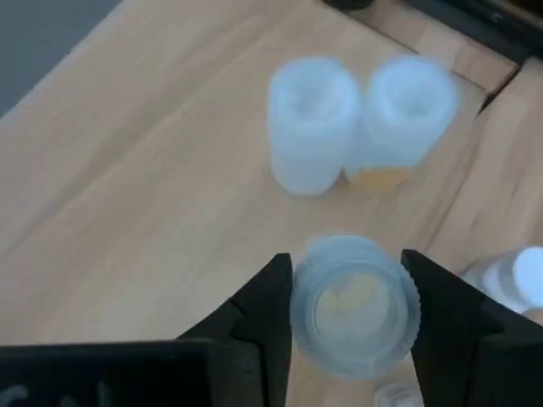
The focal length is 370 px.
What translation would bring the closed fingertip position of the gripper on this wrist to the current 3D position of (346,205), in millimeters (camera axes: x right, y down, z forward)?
(14, -20, 60)

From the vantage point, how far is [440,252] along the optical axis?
30.6 cm

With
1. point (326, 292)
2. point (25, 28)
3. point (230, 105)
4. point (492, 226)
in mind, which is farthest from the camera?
point (25, 28)

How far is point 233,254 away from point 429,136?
9.4 centimetres

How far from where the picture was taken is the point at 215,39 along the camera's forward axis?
19.7 centimetres

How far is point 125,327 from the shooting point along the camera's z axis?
0.509ft

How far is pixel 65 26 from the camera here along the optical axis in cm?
134.3

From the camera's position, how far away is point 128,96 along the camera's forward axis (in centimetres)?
18.7

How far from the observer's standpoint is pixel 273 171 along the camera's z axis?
16.8 cm

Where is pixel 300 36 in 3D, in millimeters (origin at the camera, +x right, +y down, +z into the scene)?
(16, -89, 196)

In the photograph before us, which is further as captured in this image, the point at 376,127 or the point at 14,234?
the point at 14,234

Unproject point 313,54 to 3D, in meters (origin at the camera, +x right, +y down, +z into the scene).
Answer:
(0.023, -0.078, 0.192)

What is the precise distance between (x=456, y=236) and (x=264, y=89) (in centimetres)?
22.5

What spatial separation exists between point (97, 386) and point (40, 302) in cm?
14.5

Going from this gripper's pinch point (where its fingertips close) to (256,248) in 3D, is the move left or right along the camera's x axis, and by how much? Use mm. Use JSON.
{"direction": "left", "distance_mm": 28}

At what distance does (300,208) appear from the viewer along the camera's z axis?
0.551 ft

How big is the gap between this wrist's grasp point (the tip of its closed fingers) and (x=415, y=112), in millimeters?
59

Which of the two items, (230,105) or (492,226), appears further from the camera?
(492,226)

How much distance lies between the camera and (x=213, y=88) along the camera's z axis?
188 millimetres

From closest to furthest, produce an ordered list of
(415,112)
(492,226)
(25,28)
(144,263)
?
1. (415,112)
2. (144,263)
3. (492,226)
4. (25,28)

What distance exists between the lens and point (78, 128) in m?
0.18

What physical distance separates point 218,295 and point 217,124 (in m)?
0.08

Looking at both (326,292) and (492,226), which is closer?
(326,292)

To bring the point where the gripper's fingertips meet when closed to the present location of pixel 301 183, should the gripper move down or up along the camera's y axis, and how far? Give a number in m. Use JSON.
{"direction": "up", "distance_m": 0.029}

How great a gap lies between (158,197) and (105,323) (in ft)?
0.19

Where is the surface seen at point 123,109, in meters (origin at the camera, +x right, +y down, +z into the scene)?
(-0.071, -0.046, 0.185)

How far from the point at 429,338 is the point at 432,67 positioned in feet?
0.30
